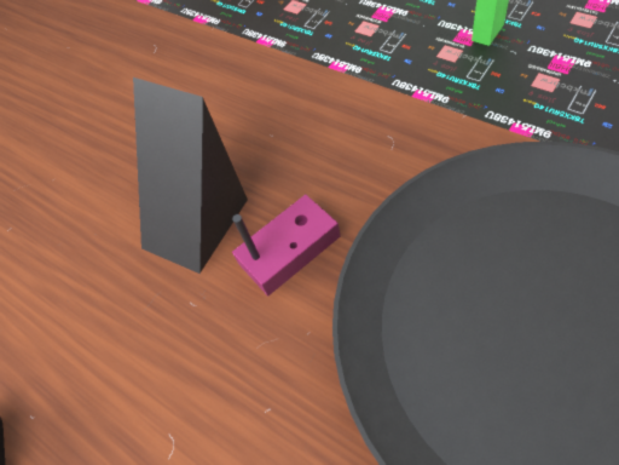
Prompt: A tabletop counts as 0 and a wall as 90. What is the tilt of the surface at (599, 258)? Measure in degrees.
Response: Approximately 0°.

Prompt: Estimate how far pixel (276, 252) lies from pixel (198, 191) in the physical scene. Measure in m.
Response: Approximately 0.063m.

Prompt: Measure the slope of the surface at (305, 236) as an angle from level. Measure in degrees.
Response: Approximately 0°.

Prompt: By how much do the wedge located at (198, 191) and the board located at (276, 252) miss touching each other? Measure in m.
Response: Approximately 0.022m.

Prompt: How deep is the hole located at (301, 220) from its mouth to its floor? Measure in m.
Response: Approximately 0.008m.

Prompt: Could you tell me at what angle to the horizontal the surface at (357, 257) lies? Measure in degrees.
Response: Approximately 39°.

